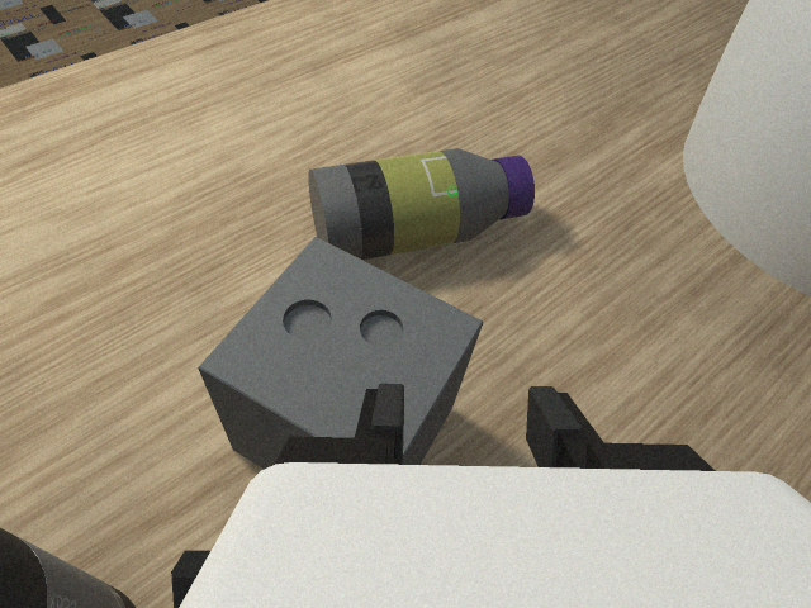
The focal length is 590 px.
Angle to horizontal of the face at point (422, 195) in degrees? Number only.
35
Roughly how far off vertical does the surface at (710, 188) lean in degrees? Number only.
8
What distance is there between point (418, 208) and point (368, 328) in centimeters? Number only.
9
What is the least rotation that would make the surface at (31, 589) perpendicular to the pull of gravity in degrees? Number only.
90
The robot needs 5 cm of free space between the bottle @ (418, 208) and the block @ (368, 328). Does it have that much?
no
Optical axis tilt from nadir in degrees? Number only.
35
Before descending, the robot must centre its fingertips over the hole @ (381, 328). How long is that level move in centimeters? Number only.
4
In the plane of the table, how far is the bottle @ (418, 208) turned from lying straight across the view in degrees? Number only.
17
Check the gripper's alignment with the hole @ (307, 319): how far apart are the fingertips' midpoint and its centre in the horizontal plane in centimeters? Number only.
6
